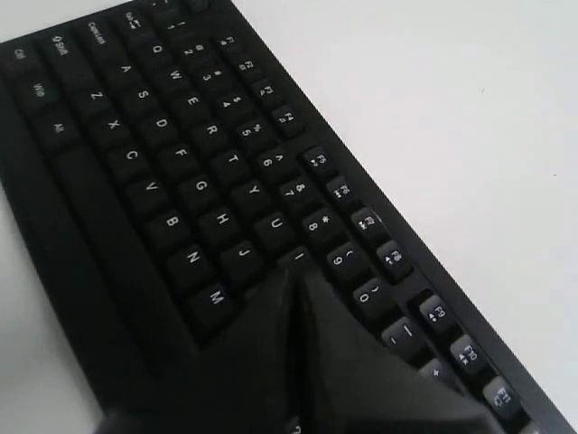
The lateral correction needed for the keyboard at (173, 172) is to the left.
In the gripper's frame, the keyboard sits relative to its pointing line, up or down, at 0.6 inches up.
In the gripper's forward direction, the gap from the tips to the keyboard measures 3.6 inches.
